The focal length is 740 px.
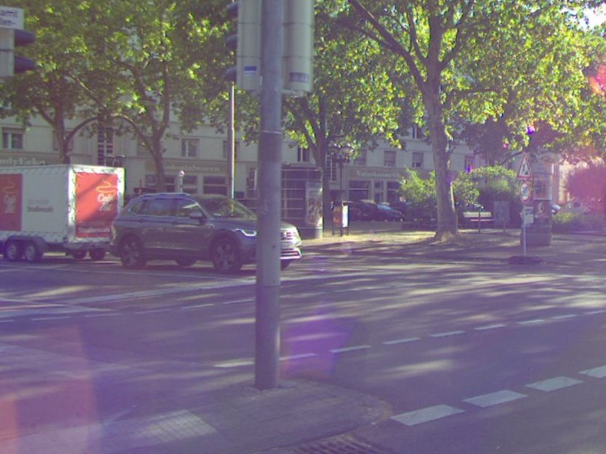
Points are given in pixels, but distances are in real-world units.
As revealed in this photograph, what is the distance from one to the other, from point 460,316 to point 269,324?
7.82 feet

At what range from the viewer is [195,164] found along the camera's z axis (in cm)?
6628

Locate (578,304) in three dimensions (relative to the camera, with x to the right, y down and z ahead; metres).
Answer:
(3.83, 1.06, 10.01)

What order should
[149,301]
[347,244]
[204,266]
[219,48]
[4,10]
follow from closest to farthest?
[4,10]
[149,301]
[204,266]
[347,244]
[219,48]

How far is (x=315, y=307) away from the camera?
10474 mm

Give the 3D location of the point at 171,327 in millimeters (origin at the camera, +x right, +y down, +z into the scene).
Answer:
(-1538, 1154, 9168)

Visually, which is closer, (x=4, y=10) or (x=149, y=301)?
(x=4, y=10)

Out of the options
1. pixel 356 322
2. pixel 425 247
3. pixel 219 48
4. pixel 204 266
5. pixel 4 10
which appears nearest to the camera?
pixel 4 10

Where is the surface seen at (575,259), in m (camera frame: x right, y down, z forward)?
(7.07, 0.82, 18.63)

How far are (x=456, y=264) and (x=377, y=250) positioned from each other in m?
5.79

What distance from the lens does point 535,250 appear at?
2124 cm

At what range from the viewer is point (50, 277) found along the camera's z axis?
1528 cm

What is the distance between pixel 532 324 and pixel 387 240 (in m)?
18.0

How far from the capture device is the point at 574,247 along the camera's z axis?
2278 cm

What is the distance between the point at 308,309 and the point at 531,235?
16.4 metres

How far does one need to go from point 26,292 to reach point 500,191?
29338 millimetres

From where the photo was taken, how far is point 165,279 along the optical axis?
1432cm

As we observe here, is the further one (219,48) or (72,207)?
(219,48)

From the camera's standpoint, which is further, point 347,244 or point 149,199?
point 347,244

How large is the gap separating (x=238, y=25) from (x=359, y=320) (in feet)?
14.0

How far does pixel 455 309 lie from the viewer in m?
9.92

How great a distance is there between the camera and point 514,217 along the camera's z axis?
3853cm

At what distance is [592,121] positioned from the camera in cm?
3061
